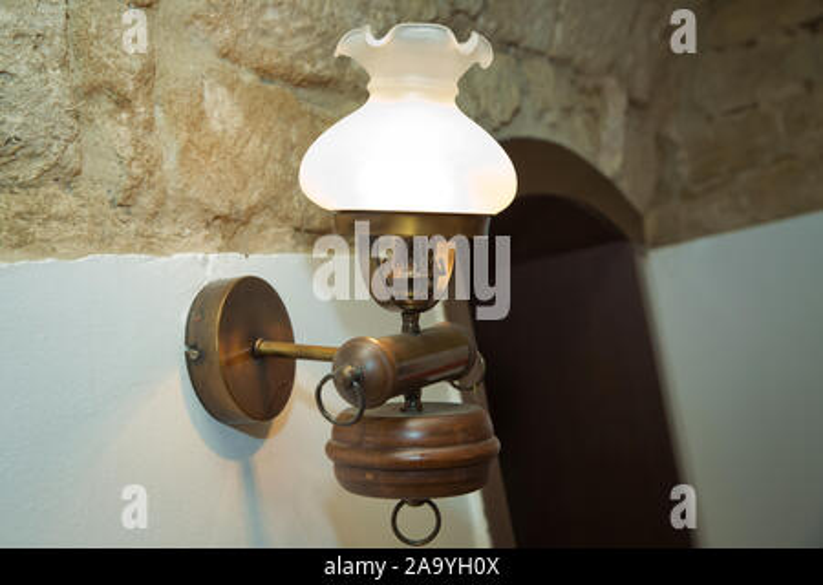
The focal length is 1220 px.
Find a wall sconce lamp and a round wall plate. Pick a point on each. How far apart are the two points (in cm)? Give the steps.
Wall sconce lamp: pixel (397, 200), depth: about 84.3 cm
Round wall plate: pixel (233, 351), depth: about 92.2 cm
Gap in the image plane: about 16.7 cm
Depth gap = 92.2 - 84.3 = 7.9 cm
Straight-line distance = sqrt(gap in the image plane^2 + depth gap^2) = sqrt(16.7^2 + 7.9^2) = 18.5 cm
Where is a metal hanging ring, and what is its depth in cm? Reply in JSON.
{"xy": [337, 419], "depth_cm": 86.5}
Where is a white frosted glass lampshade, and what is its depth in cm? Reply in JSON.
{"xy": [410, 132], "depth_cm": 84.4}
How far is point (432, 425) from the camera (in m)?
0.84
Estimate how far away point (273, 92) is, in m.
1.02
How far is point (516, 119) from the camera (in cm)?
133.8
